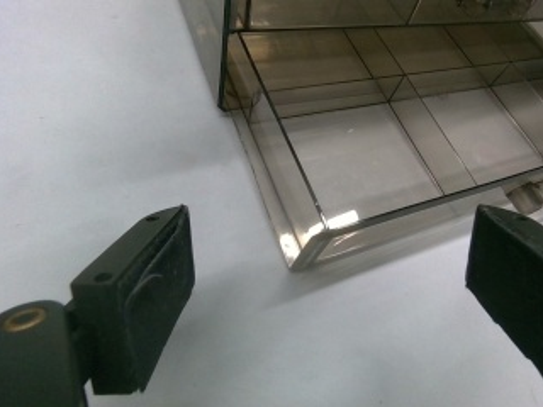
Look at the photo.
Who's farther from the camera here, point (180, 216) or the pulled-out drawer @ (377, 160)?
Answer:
The pulled-out drawer @ (377, 160).
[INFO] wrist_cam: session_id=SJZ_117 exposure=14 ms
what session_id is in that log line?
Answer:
The session_id is SJZ_117.
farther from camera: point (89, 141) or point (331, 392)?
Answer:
Point (89, 141).
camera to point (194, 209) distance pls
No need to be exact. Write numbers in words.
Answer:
Fourteen centimetres.
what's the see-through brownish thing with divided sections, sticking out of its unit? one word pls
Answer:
Drawer
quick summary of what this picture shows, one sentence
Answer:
A smoky see-through drawer with divided compartments is pulled out of its unit on a white surface, with black gripper fingers at the left and right edges.
